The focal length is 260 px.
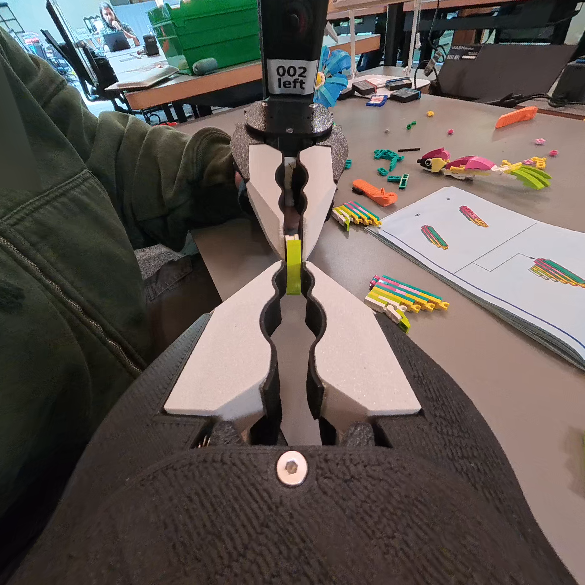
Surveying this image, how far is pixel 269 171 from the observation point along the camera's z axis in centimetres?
18.4

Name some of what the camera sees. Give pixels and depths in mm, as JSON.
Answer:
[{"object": "open instruction booklet", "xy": [521, 262], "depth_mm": 212}, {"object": "striped plate assembly", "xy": [404, 296], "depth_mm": 202}, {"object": "colourful built model", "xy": [481, 168], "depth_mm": 294}, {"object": "grey table", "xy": [454, 363], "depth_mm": 170}]

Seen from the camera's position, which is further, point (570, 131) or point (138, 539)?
point (570, 131)

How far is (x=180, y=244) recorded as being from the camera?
1.183 ft

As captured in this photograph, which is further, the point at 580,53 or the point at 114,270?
the point at 580,53

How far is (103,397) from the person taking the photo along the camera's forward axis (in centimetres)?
22.8

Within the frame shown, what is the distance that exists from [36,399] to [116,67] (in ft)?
5.543

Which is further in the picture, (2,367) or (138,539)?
(2,367)

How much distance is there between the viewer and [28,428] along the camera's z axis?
0.167 meters

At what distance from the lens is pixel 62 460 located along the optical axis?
21.0 cm

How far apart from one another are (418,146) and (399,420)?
45.2 cm

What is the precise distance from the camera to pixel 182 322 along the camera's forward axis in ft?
1.165

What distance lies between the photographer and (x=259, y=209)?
17.2 centimetres

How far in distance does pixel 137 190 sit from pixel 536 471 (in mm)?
412

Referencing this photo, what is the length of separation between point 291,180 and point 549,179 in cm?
30.3

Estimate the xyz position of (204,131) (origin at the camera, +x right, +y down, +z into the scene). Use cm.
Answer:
(-9.4, -17.2, 27.5)

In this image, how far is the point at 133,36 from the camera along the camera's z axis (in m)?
3.815

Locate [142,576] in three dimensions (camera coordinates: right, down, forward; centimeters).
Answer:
(-2.2, 4.2, 4.0)
